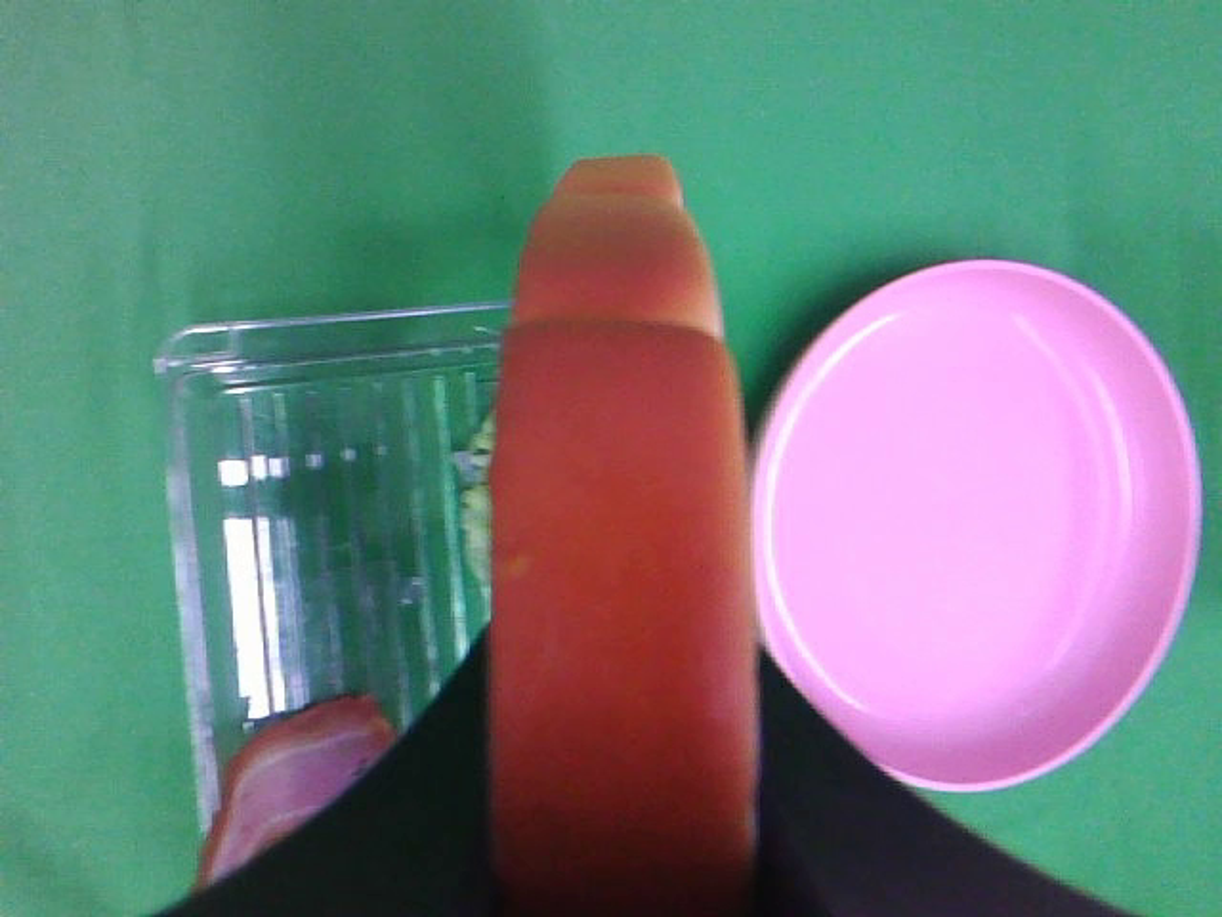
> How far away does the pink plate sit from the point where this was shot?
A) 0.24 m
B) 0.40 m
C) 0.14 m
B) 0.40 m
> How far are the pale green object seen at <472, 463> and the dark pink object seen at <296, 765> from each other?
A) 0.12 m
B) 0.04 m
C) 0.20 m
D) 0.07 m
A) 0.12 m
